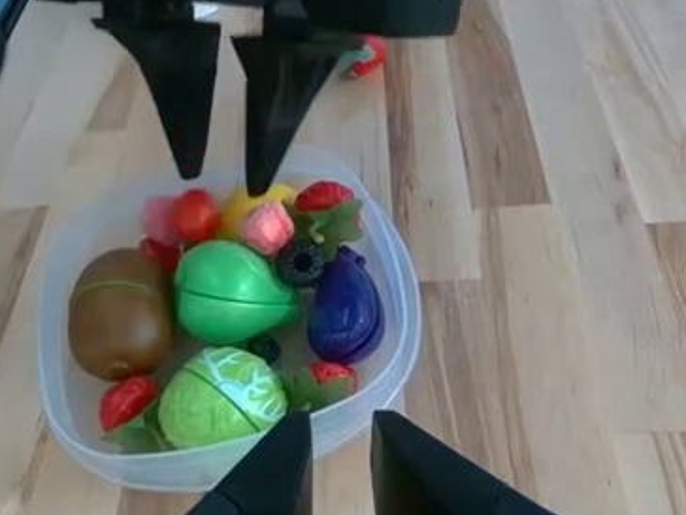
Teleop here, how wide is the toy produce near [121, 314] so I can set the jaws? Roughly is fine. roughly 5 centimetres
